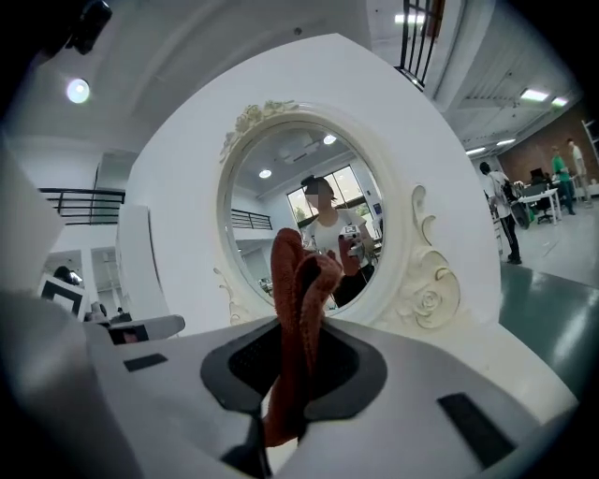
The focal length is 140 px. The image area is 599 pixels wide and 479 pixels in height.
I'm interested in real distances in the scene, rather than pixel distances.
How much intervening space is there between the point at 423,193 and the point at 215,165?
1.942 feet

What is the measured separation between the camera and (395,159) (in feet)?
0.775

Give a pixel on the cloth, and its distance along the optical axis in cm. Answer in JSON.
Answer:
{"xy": [297, 298], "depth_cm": 9.3}

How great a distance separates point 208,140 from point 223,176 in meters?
0.233

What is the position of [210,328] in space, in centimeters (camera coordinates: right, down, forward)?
(-39.1, 38.3, 50.2)

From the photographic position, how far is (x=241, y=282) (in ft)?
1.326

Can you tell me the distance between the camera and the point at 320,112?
0.274 meters

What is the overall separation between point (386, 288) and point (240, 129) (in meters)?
0.583

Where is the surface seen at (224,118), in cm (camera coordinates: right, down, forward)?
(-29.7, -48.7, 41.4)

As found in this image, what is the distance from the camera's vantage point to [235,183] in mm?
435

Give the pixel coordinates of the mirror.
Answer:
[281, 187]

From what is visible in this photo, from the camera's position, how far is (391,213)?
24.5 centimetres

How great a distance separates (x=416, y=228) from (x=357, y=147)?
0.695 ft

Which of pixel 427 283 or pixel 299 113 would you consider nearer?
pixel 427 283

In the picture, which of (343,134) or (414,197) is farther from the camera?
(343,134)

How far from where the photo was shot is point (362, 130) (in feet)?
0.817

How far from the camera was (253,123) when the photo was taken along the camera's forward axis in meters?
0.340

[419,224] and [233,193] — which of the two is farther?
[233,193]

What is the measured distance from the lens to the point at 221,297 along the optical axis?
0.435 metres
